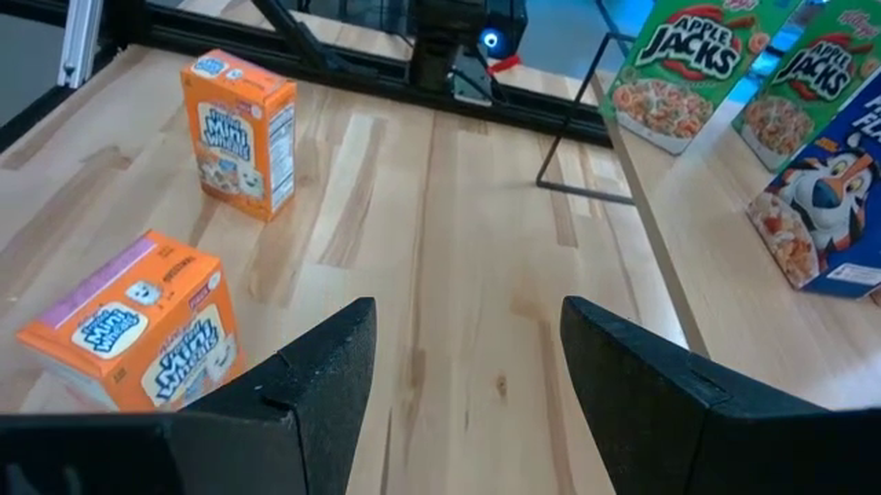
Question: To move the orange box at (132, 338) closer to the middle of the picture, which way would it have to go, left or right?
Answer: Right

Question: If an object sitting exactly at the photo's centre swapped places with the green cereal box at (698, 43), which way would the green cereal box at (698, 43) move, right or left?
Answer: Left

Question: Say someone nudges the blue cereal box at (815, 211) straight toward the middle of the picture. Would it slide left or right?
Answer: Left

